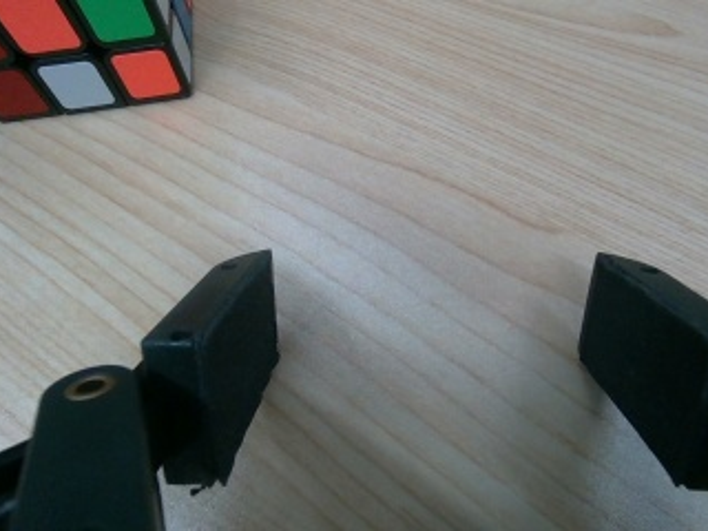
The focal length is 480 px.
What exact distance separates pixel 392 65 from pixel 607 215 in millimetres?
79

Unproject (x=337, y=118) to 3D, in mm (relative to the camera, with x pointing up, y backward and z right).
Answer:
(43, -140, -5)

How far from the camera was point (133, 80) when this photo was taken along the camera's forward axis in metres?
0.14

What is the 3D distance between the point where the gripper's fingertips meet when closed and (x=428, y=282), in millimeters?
3

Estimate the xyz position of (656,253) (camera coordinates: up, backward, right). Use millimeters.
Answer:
(3, -113, 74)

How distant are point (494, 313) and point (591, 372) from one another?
2.4 cm

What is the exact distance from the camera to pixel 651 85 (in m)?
0.14

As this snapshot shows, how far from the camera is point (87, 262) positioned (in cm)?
12.0

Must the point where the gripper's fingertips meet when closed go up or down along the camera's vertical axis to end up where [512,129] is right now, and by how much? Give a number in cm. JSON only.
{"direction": "up", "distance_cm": 4.5}

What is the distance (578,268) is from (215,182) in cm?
9.5

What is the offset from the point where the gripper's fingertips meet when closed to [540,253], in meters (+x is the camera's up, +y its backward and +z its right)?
(0.009, -0.003, 0.030)

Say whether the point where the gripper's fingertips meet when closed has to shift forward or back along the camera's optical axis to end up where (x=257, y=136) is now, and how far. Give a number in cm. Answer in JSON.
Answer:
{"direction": "forward", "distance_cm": 2.6}

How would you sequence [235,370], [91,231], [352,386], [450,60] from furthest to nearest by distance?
[450,60], [91,231], [352,386], [235,370]

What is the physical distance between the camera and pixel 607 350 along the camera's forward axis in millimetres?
81

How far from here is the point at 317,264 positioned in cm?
11.7

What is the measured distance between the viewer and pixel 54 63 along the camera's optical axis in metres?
0.13

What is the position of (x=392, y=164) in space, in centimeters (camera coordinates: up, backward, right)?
(2.7, -13.0, 1.1)

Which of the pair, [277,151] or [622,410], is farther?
[277,151]

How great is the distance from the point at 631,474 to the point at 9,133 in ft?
0.59

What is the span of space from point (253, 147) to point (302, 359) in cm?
6.4

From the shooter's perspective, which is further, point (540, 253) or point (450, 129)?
point (450, 129)

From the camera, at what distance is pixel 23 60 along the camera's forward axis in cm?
12.7

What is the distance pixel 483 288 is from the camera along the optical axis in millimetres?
111

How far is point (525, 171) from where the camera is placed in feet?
0.41

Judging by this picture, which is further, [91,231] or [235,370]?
[91,231]

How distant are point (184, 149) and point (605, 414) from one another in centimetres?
12.4

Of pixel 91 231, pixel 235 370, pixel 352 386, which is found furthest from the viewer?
pixel 91 231
